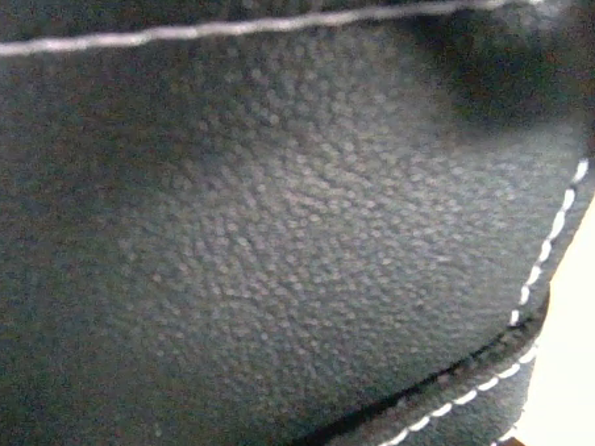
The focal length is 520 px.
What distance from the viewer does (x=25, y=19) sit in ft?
0.11

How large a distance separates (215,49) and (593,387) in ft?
1.12

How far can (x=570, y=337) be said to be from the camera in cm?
30.6

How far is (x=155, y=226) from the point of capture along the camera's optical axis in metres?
0.04

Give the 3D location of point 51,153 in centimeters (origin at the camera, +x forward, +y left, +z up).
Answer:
(3.9, 1.9, 0.5)

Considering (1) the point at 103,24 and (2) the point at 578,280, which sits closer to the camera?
(1) the point at 103,24

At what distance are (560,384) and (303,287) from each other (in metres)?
0.30

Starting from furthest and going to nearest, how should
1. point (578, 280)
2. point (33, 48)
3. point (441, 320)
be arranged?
point (578, 280) > point (441, 320) > point (33, 48)

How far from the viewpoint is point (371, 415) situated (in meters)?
0.06

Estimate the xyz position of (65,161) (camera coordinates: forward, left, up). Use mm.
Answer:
(39, 18, 5)

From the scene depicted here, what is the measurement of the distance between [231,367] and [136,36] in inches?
1.24

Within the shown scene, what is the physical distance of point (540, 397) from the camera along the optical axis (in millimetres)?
294

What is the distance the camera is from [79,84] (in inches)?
1.47

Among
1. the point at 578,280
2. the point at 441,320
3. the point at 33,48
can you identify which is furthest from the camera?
the point at 578,280

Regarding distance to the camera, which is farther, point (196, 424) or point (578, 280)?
point (578, 280)

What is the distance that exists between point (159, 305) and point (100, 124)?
0.02 meters

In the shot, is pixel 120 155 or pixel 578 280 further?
pixel 578 280

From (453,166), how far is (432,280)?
0.01 metres

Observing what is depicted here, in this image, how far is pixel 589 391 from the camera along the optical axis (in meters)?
0.31

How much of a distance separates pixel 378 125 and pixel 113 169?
0.02m

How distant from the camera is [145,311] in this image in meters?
0.05

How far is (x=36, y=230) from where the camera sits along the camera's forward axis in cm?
4.1

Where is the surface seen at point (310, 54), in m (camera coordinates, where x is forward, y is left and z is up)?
(0.041, -0.001, 0.013)
